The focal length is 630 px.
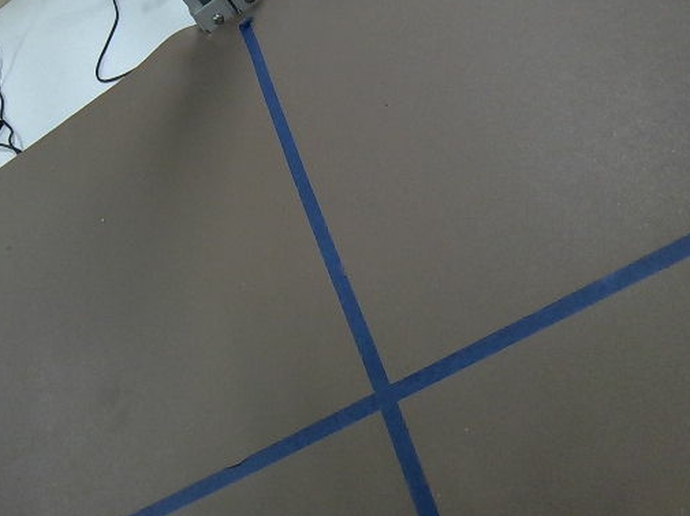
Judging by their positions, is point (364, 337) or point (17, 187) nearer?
point (364, 337)

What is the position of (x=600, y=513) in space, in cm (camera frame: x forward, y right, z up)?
(26.9, 10.9, -10.9)

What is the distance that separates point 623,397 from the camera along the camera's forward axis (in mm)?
284

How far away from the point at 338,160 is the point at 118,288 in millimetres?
193

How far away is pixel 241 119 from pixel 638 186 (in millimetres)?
293

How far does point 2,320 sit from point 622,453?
475mm

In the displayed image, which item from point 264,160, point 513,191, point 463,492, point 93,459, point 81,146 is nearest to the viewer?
point 463,492

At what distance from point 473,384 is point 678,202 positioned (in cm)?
13.4

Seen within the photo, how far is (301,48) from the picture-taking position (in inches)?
19.47

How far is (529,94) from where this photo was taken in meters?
0.379

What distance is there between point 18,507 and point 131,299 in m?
0.158

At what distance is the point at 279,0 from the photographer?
0.535 metres

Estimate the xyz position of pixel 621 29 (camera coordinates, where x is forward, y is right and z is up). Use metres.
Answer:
(0.370, 0.160, 0.133)

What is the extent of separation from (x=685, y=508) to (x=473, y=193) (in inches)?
7.44

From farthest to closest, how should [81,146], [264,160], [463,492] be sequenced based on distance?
[81,146], [264,160], [463,492]

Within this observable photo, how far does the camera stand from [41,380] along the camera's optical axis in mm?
464

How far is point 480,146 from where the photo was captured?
1.243ft

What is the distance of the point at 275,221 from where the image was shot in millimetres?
427

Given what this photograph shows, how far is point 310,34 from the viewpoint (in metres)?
0.497

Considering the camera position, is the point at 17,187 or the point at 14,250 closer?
the point at 14,250

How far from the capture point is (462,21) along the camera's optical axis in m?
0.430

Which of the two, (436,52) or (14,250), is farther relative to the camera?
(14,250)

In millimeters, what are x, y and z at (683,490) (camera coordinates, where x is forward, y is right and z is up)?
(259, 139, -96)
